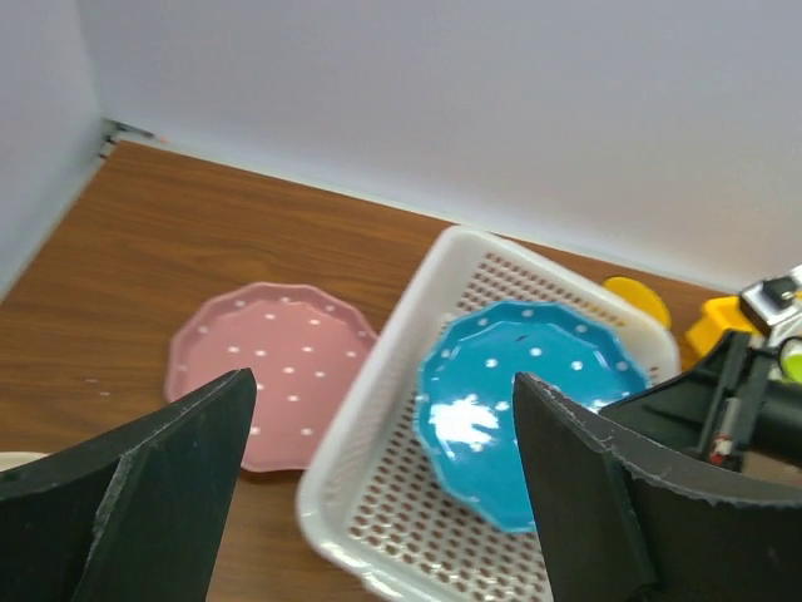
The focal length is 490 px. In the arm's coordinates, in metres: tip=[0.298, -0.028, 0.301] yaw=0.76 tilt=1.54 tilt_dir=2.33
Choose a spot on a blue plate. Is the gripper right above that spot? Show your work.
Blue plate: at (484, 391)
Where the gripper would land: (290, 579)
Offset right in the image ≈ 0.135 m
Offset up in the image ≈ 0.135 m
Image right, in the arm's axes = (cos(yaw), sin(yaw)) = (cos(0.76), sin(0.76)) = (0.725, 0.689)
Image up, in the arm's axes = (-sin(yaw), cos(yaw)) = (-0.689, 0.725)
Move = offset right × image right + offset up × image up = 0.135 × (0.725, 0.689) + 0.135 × (-0.689, 0.725) = (0.005, 0.191) m
Goal = tip + move = (0.298, -0.028) + (0.005, 0.191) = (0.303, 0.163) m
Length of the move = √(0.005² + 0.191²) = 0.191 m
Lined up (within 0.02 m)? 0.191 ≥ 0.02, so no
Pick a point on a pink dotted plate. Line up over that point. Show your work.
Pink dotted plate: at (270, 370)
Where the gripper would land: (290, 579)
Offset right in the image ≈ -0.045 m
Offset up in the image ≈ 0.168 m
Image right, in the arm's axes = (cos(yaw), sin(yaw)) = (cos(0.76), sin(0.76)) = (0.725, 0.689)
Image up, in the arm's axes = (-sin(yaw), cos(yaw)) = (-0.689, 0.725)
Move = offset right × image right + offset up × image up = -0.045 × (0.725, 0.689) + 0.168 × (-0.689, 0.725) = (-0.148, 0.091) m
Goal = tip + move = (0.298, -0.028) + (-0.148, 0.091) = (0.150, 0.063) m
Length of the move = √((-0.148)² + 0.091²) = 0.174 m
Lined up before the move (within 0.02 m)? 0.174 ≥ 0.02, so no
